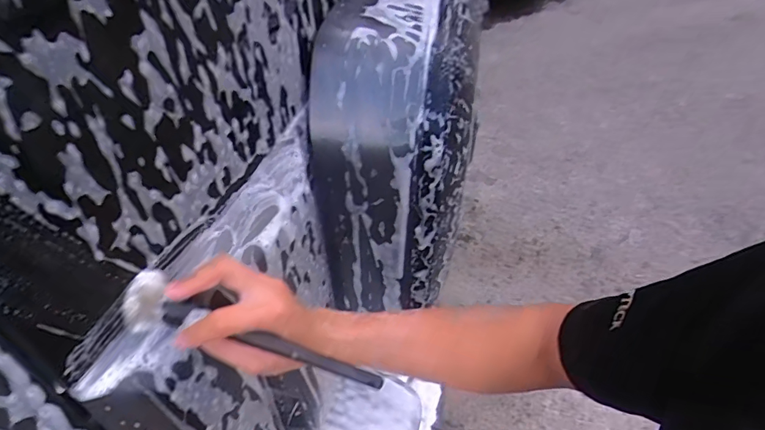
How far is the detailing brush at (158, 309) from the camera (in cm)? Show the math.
Edges: (121, 314), (380, 375)
True span parallel to the image plane ≈ 21.8 cm
Span in pixels = √((380 - 121)² + (375 - 314)²) = 266 px
Focal length ≈ 450 px
Depth = focal length × true span / span in pixels = 450 × 21.8 / 266 = 36.9 cm
